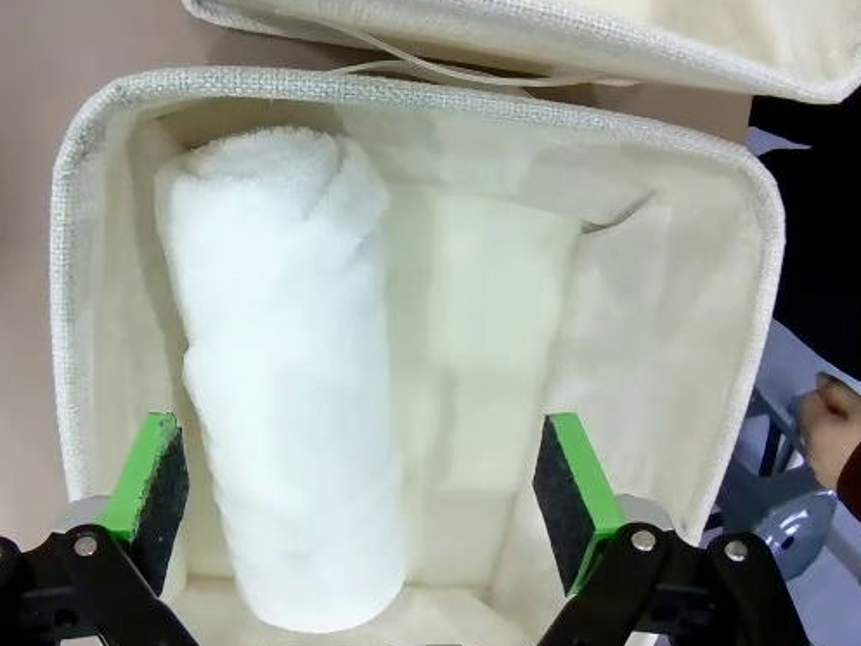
**width of the white towel near (286,404)?
A) 7.4 cm
B) 15.6 cm
C) 22.7 cm
D) 10.8 cm**
A

